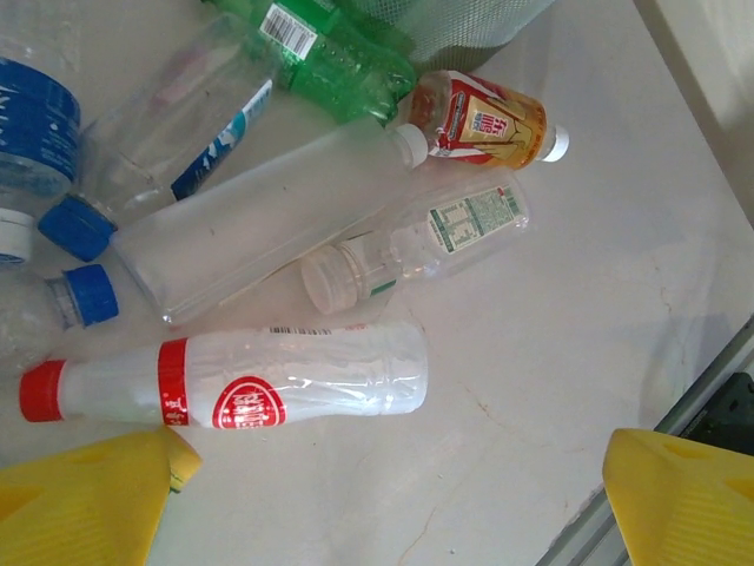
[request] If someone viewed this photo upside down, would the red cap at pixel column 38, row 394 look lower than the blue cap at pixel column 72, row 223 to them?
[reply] No.
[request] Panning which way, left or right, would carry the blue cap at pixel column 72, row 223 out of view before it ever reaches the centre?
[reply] Right.
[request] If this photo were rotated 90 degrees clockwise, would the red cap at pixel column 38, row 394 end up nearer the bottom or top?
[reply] Top.
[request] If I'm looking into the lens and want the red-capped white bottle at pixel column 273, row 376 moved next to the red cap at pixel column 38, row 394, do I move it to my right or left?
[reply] Right.
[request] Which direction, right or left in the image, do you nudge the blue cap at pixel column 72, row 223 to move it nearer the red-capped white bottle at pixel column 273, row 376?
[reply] Right.
